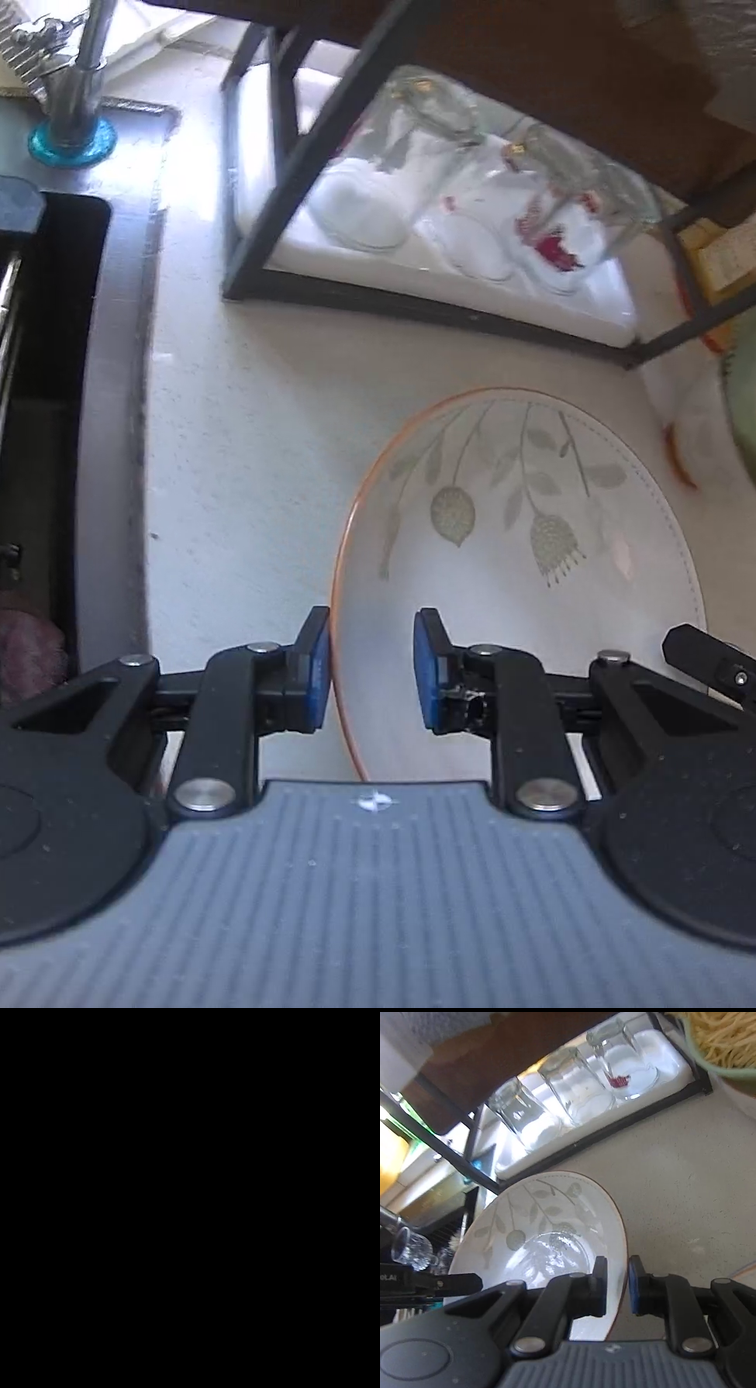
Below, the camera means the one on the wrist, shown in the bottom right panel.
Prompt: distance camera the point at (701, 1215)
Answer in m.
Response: 0.214 metres

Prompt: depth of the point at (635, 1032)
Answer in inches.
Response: 13.1 inches

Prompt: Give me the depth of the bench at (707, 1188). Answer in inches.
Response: 8.7 inches

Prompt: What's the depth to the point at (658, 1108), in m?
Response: 0.288 metres

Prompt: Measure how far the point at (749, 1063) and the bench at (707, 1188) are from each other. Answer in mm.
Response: 111 millimetres

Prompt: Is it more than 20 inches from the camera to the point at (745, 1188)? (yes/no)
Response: no

